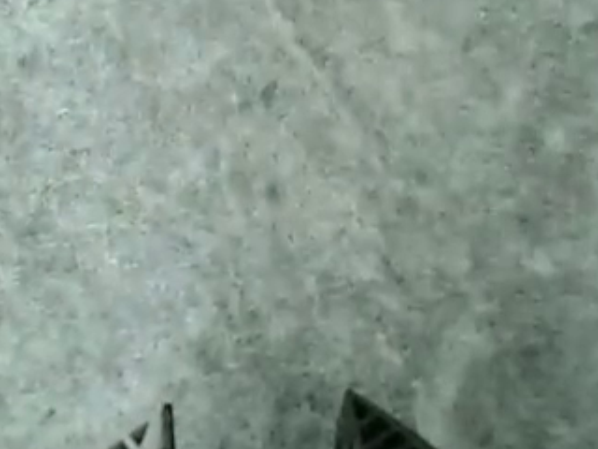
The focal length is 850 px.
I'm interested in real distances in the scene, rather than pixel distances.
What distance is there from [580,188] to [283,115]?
0.052 m

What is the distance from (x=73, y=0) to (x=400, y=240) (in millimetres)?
74

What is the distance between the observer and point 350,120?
0.151 m

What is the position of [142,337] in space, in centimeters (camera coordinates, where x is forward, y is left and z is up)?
(14.2, 2.7, -1.9)

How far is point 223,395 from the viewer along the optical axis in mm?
141

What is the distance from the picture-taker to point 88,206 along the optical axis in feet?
0.486

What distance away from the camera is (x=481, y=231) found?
0.480 feet

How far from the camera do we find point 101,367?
0.141 meters

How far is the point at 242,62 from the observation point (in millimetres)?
155

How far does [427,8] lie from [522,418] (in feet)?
0.241

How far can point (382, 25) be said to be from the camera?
156 millimetres

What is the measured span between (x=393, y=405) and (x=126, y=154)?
64 mm

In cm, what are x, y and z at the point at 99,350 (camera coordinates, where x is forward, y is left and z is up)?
(14.3, 3.4, -2.2)

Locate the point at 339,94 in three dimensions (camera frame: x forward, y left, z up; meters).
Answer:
(0.153, -0.007, 0.023)

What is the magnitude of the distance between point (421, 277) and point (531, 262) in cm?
1.8

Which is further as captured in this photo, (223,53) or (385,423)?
(223,53)

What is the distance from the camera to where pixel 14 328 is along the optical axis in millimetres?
144

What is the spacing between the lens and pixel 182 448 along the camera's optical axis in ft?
0.450

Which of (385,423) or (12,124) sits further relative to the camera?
(12,124)

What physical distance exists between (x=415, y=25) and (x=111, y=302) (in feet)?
0.239

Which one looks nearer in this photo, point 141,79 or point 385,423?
point 385,423
